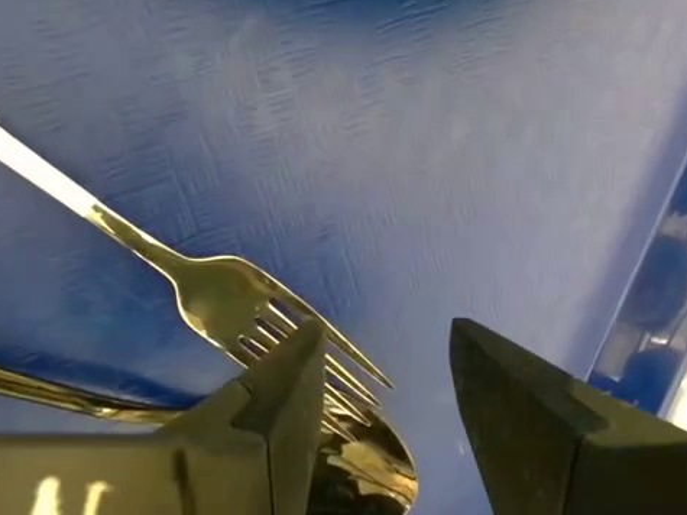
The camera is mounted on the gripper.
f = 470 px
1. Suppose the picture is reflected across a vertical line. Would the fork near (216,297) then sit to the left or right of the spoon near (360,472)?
right
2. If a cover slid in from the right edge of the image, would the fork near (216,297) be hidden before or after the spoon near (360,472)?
after
